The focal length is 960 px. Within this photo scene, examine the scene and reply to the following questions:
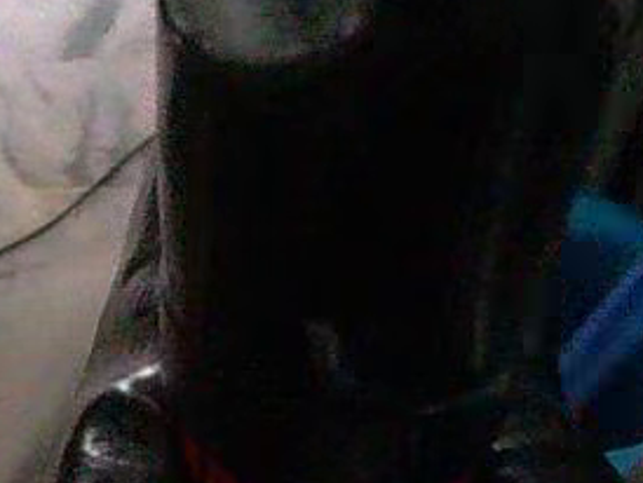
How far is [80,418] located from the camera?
0.07 metres

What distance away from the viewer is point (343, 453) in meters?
0.06

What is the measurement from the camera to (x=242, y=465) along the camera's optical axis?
0.210 feet

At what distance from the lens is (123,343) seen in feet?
0.25

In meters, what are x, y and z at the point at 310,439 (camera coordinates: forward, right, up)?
(0.060, -0.001, -0.013)

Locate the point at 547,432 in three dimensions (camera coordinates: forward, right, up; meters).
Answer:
(0.070, 0.016, -0.014)

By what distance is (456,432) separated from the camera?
62 mm

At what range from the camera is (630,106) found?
865mm

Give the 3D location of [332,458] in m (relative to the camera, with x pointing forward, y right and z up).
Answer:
(0.061, 0.001, -0.014)

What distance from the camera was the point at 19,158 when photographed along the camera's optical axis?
1119mm

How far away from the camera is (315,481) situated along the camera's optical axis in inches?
2.47

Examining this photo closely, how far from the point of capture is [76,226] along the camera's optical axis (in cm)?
106.1
